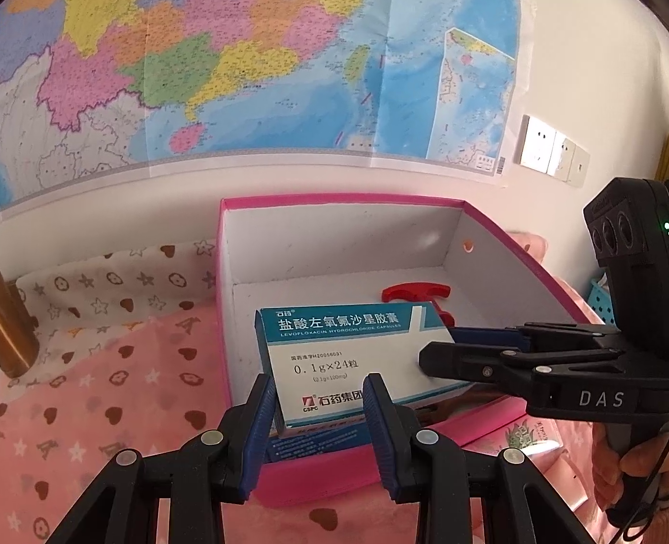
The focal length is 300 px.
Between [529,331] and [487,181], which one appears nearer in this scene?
[529,331]

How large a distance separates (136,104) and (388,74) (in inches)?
10.25

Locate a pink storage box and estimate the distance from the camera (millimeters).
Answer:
(344,202), 303 millimeters

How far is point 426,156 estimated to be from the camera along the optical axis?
340mm

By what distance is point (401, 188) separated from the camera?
35.8cm

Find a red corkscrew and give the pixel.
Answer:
(415, 295)

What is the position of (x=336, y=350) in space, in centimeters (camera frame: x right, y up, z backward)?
(0.1, -3.8, -14.0)

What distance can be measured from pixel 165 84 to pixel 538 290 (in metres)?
0.42

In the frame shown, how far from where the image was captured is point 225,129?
0.847 feet

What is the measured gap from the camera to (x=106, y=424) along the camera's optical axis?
0.546 feet

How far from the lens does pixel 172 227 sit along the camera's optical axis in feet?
0.96

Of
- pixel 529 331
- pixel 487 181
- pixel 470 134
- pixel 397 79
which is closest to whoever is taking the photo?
pixel 529 331

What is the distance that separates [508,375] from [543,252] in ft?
1.63

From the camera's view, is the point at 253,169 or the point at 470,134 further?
the point at 470,134

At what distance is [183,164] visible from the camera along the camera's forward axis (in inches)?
10.34

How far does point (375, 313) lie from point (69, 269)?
345 mm

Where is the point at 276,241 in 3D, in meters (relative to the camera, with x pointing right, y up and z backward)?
(-0.060, 0.032, -0.305)

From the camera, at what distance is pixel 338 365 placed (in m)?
0.13

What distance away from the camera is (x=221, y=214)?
23.6 cm
